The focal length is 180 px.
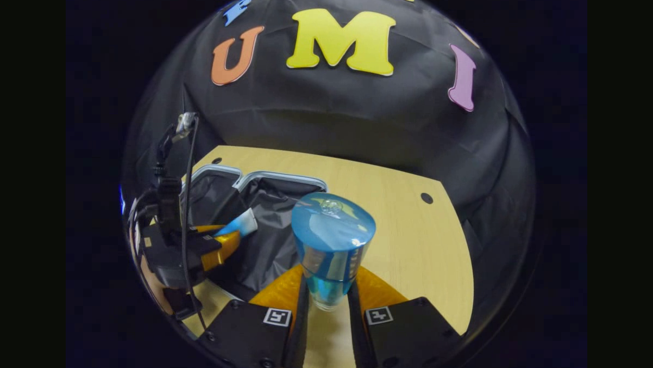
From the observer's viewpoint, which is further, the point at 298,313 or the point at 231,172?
the point at 231,172

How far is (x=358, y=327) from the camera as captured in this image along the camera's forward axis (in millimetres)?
57

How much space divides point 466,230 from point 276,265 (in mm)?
1053

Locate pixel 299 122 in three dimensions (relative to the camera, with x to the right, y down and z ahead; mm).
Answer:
(-107, -286, 686)

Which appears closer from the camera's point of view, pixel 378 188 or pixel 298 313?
pixel 298 313

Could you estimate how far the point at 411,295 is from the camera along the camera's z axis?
0.906 feet

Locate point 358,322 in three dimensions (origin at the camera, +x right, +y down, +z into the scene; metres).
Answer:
(0.017, 0.075, 0.060)

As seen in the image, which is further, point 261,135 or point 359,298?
point 261,135

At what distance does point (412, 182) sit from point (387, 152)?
0.174 m

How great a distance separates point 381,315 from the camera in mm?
57

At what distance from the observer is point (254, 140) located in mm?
740

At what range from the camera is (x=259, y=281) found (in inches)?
10.80

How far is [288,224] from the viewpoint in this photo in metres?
0.393

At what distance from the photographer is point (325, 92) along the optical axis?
584 mm

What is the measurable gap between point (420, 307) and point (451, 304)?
1.295 feet

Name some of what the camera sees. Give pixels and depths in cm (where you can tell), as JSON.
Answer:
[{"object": "table", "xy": [402, 232], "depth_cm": 42.3}, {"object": "suitcase", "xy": [283, 181], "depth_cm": 44.7}, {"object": "clear blue bottle", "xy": [332, 243]}]

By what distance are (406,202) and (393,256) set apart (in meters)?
0.222

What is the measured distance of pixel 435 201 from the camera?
0.542 metres
